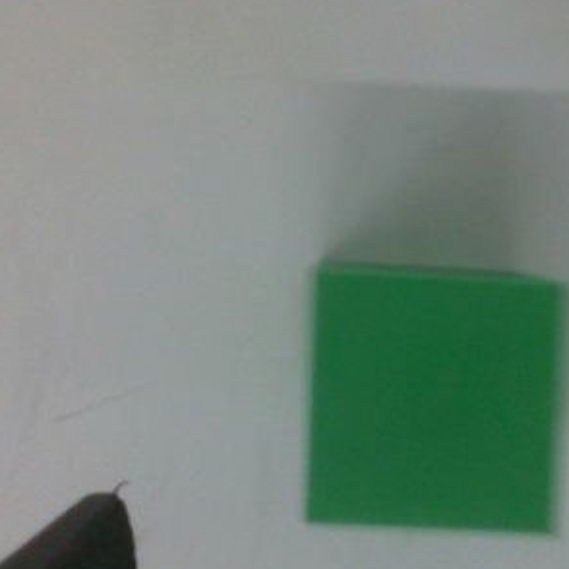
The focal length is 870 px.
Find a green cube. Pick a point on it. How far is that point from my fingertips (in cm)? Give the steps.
Where the fingertips would meet: pixel (412, 538), depth ≈ 11.9 cm
Green cube: pixel (434, 395), depth ≈ 16.3 cm
Forward = object depth − fingertip depth = 16.3 − 11.9 = 4.4 cm
Right of the fingertips ≈ 0.5 cm
Down from the fingertips ≈ -1.6 cm
Straight-line distance = √(forward² + right² + down²) = √(4.4² + 0.5² + (-1.6)²) = 4.7 cm
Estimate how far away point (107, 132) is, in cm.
21.0
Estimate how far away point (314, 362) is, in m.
0.16
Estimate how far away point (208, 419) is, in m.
0.22
